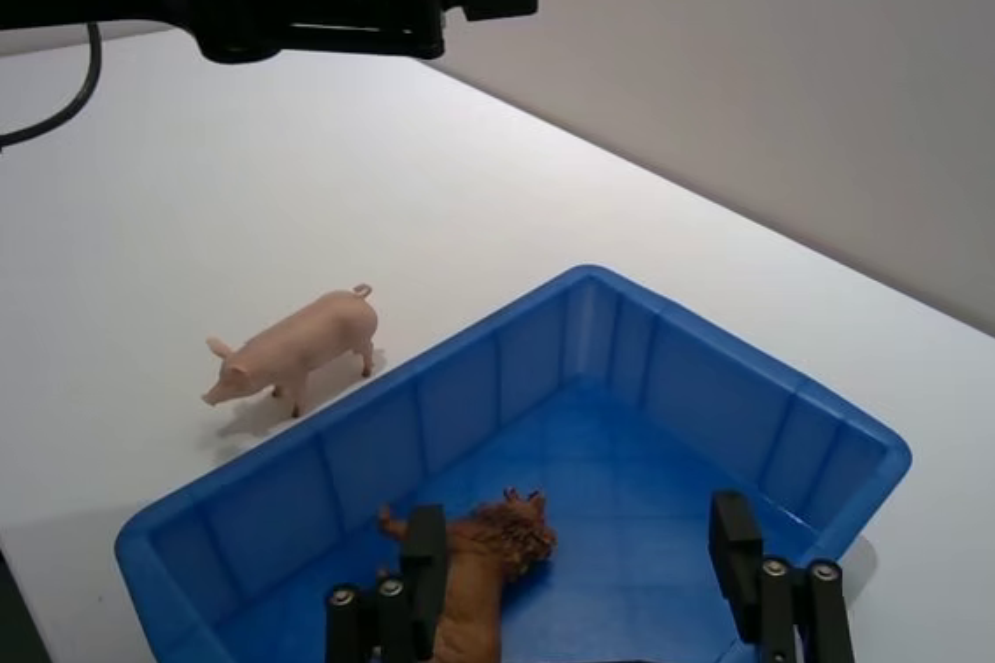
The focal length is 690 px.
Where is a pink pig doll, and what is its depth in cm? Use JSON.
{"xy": [295, 349], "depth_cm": 34.0}
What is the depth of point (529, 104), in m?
0.665
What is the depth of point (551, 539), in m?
0.288
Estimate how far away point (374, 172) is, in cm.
55.7
